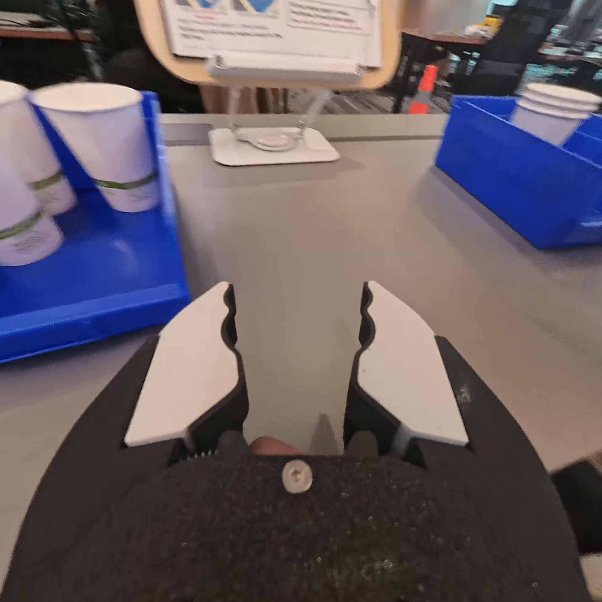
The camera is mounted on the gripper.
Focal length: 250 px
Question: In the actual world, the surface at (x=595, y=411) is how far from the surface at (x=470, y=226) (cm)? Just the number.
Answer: 25.2

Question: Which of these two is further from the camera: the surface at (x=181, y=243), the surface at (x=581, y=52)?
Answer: surface at (x=581, y=52)

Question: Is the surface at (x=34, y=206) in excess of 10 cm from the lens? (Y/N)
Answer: Y

